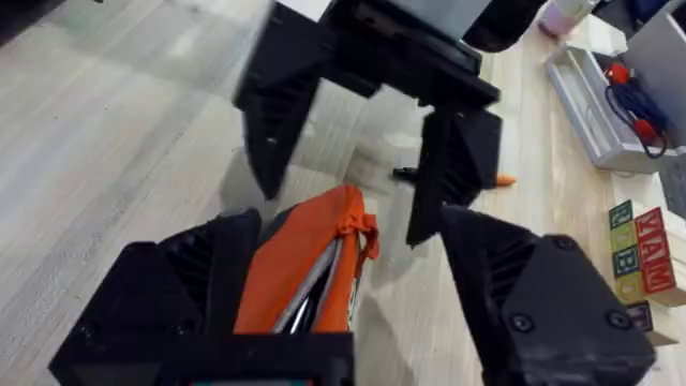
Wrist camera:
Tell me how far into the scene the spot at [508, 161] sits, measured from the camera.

0.439 m.

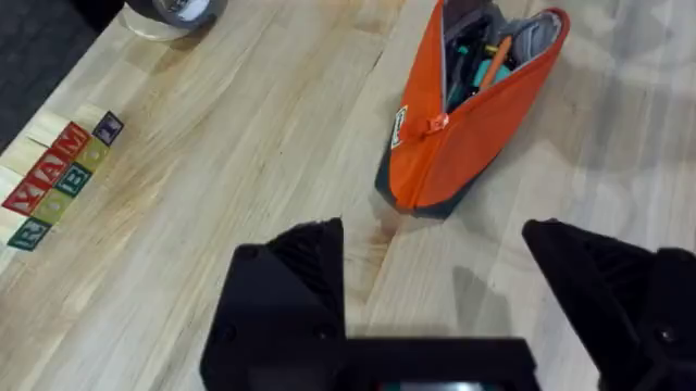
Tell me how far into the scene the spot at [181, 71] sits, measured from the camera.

0.441 m.

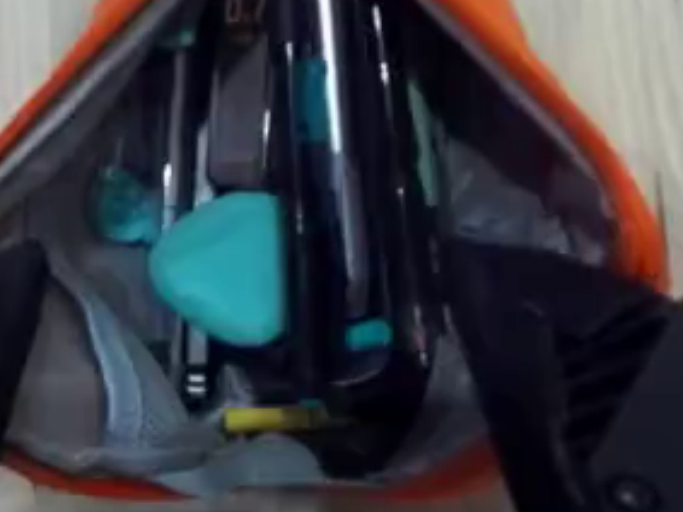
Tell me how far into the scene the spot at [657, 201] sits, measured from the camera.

0.263 m.

